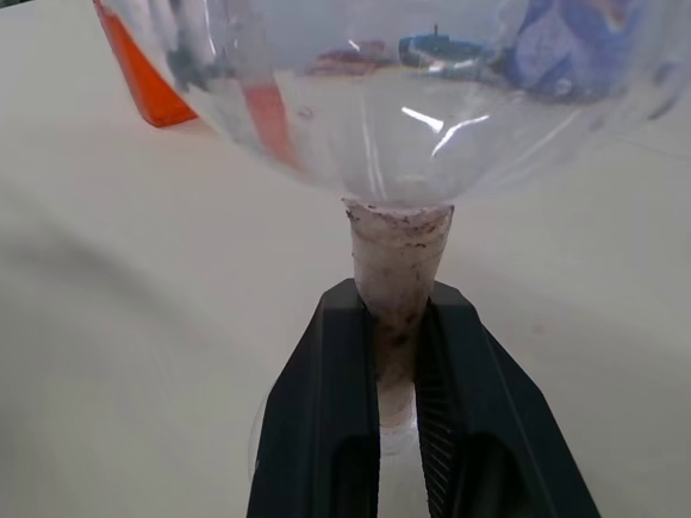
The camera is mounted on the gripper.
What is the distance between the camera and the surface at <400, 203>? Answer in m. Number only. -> 0.064
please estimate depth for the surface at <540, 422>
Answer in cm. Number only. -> 6.3
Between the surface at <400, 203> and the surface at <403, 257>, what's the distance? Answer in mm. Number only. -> 9
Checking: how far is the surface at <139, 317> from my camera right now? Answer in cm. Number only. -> 17.0
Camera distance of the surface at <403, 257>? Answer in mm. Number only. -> 69
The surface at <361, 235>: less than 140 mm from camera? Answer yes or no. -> Yes.
